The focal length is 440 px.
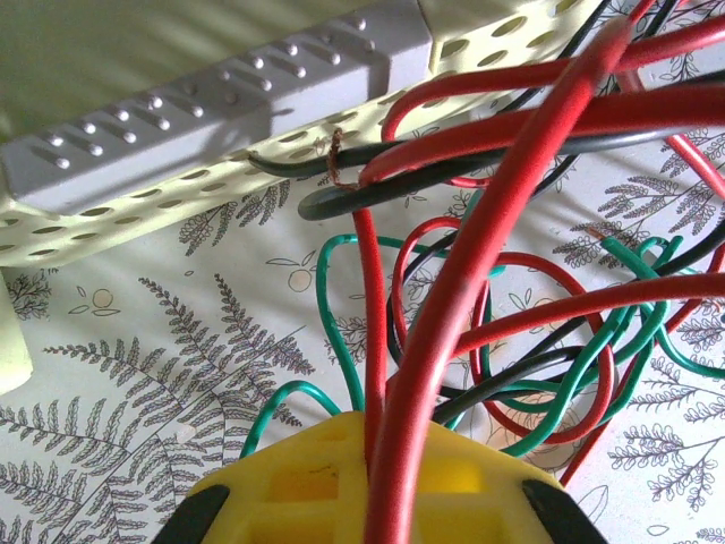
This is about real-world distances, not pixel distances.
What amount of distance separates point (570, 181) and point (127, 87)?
16.6 cm

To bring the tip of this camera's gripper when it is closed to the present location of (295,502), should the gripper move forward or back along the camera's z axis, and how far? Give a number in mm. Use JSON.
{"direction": "back", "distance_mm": 34}

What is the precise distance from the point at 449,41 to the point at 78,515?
0.620ft

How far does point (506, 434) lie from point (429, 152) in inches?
4.70

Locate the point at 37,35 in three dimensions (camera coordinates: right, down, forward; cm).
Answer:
(-12.4, -8.9, 16.5)

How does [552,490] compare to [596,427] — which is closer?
[552,490]

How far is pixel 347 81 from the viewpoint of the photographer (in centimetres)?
7.9

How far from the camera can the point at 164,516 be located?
0.15m

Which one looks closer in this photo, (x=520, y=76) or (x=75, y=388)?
(x=520, y=76)

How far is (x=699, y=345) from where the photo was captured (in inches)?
5.97

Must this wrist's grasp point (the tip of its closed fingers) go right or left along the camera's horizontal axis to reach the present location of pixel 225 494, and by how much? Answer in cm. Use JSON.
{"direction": "left", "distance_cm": 2.2}

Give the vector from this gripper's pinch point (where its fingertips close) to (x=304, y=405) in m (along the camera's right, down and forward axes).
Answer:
(-0.024, 0.012, 0.061)

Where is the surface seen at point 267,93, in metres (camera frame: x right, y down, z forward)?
(-0.017, -0.031, 0.077)

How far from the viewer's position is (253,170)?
0.13 m

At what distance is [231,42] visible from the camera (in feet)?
0.53

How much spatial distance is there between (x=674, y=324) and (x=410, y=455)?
14.7cm

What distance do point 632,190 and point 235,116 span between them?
142mm

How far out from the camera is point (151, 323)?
0.522 feet

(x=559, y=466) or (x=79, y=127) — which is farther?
(x=559, y=466)

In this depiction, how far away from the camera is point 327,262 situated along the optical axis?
0.15 m

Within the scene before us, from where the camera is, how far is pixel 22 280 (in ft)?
0.53

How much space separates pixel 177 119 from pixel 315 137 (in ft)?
0.16

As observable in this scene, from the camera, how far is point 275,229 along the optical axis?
6.31 inches

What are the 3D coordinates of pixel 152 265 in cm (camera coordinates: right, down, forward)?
(-7.8, -0.3, 16.1)

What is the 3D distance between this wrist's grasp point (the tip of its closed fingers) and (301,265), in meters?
0.08
